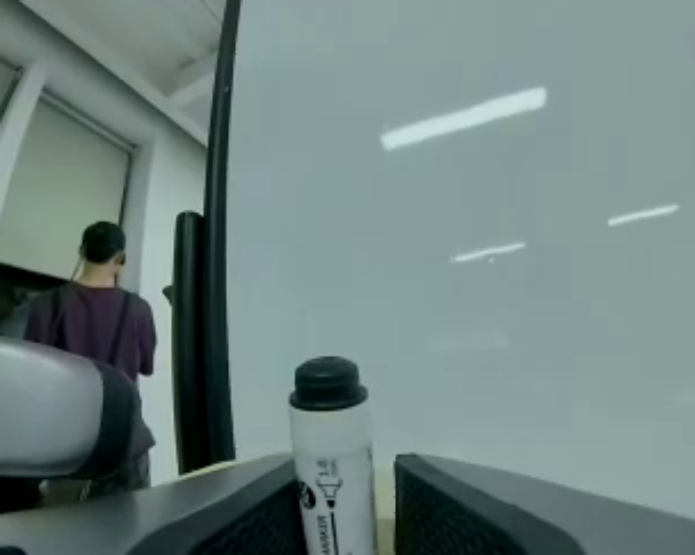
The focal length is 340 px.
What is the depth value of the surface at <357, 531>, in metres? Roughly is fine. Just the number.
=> 0.08
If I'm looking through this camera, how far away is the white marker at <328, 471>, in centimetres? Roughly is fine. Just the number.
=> 8
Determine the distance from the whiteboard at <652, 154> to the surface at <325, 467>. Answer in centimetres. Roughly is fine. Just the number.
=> 20
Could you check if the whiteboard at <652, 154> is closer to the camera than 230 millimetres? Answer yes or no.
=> yes
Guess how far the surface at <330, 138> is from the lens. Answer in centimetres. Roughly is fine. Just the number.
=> 20
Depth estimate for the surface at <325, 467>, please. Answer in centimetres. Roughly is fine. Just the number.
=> 8
